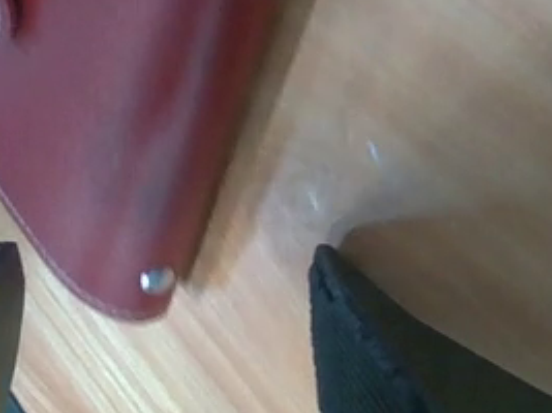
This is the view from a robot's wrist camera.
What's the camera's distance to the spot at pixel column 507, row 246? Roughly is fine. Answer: 12 centimeters
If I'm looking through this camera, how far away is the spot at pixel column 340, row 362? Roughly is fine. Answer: 12 centimeters
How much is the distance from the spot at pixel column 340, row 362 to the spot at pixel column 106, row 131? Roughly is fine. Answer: 5 centimeters
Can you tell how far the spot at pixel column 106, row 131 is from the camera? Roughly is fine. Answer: 14 centimeters
